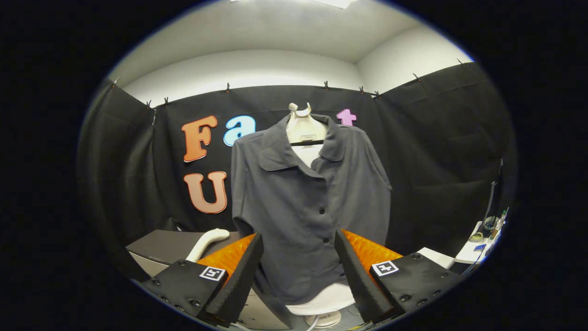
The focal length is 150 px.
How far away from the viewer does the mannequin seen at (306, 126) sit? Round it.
43 cm
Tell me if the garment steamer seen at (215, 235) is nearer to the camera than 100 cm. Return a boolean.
true
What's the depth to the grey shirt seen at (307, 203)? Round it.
37 cm
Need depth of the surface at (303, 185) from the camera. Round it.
37 cm
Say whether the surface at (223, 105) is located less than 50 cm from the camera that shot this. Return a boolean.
false
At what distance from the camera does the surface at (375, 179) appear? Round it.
41 cm
